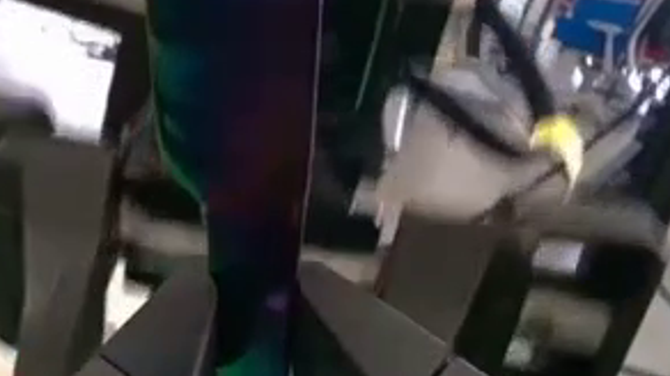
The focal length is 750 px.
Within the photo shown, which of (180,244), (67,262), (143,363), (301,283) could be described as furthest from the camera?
(180,244)

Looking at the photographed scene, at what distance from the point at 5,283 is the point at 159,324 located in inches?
3.68

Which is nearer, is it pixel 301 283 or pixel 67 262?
pixel 301 283

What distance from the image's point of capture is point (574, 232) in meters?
0.18

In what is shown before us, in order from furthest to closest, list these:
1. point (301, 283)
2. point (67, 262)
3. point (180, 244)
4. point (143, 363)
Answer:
point (180, 244)
point (67, 262)
point (301, 283)
point (143, 363)

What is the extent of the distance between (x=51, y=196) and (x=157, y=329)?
0.08 meters

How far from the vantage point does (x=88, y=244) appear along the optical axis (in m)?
0.14

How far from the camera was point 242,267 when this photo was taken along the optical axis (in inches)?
3.65

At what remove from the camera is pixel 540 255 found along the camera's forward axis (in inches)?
6.88

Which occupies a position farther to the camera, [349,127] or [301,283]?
[349,127]

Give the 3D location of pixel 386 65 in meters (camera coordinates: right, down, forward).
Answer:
(0.011, -0.029, 0.180)

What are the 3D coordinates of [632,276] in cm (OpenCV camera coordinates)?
(6.4, 1.9, 17.8)

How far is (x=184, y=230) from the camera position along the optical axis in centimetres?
17.6

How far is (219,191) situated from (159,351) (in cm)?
2.2

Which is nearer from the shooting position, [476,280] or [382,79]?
[476,280]

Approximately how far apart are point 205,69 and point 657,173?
0.55 meters

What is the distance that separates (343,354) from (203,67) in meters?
0.03

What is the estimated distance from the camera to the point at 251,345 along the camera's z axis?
9.7 cm

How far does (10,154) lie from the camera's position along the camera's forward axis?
0.505ft

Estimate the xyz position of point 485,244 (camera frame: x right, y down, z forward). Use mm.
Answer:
(30, 11, 162)

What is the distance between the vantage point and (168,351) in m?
0.07

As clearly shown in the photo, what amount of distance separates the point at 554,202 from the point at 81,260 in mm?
104

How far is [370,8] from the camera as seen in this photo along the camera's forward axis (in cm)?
17.0
